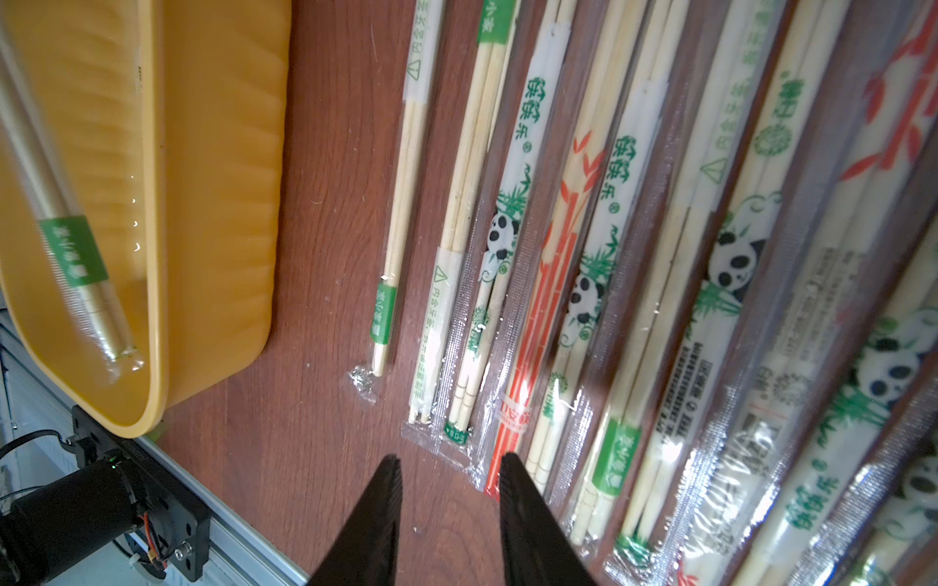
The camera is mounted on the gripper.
Q1. Distance from the end of the fingers to the shallow yellow tray at (219, 152), please.
A1. My estimate: 15 cm.

